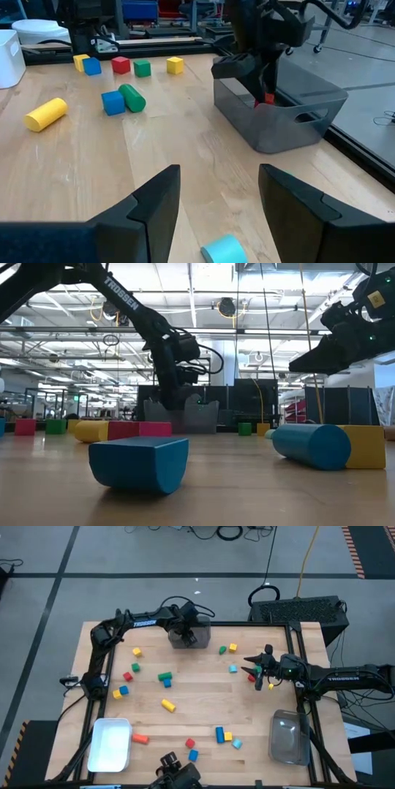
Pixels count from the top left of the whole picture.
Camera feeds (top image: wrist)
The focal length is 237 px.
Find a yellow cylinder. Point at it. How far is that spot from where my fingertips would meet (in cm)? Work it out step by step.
Where the fingertips would meet: at (219, 173), depth: about 10.9 cm
Yellow cylinder: at (46, 114), depth: about 35.8 cm
Forward = object depth - fingertip depth = 35.8 - 10.9 = 24.9 cm
Right of the fingertips: about -24.0 cm
Down from the fingertips: about -4.6 cm
Total distance = sqrt(forward^2 + right^2 + down^2) = sqrt(24.9^2 + (-24.0)^2 + (-4.6)^2) = 34.9 cm
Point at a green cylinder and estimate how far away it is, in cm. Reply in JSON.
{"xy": [132, 96], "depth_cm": 40.8}
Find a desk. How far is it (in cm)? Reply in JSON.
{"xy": [72, 168], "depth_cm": 30.1}
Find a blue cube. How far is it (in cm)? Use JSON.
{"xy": [113, 103], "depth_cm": 39.7}
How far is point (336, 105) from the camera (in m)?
0.32
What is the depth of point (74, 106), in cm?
42.5
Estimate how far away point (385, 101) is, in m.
2.46
